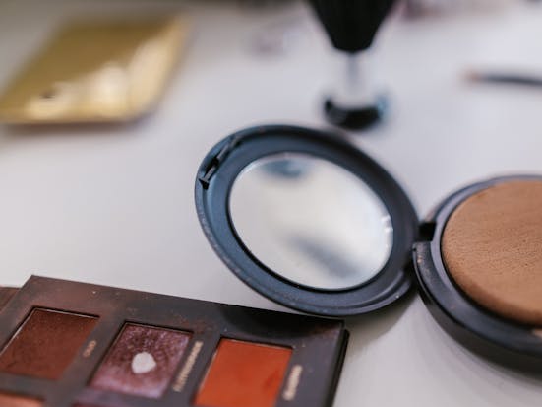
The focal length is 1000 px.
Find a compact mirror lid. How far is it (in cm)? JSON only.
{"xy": [306, 219], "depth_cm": 29.2}
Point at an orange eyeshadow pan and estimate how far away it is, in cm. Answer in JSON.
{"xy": [244, 378], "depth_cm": 25.7}
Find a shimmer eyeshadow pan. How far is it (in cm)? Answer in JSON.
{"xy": [142, 361], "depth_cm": 25.9}
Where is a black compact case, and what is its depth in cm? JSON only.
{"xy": [427, 260], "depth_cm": 27.4}
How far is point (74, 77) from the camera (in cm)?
35.6
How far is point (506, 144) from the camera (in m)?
0.341
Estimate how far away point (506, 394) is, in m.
0.260
